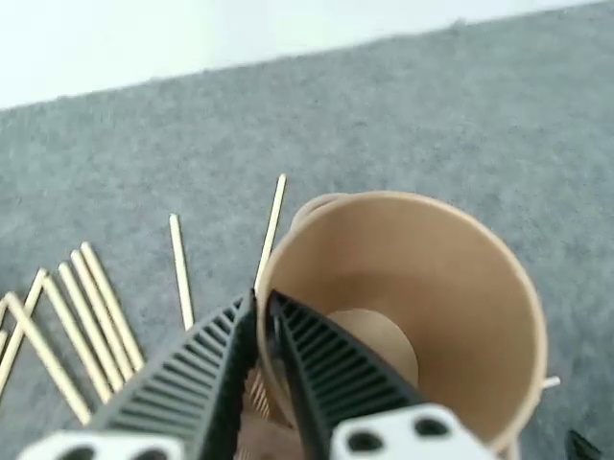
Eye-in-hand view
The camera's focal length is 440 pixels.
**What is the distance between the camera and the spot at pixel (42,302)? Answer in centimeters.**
23.2 cm.

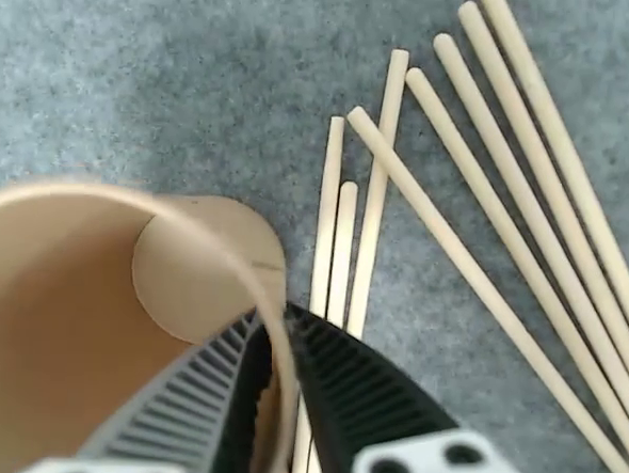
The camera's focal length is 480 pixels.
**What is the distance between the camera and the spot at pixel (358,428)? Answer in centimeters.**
8.6 cm.

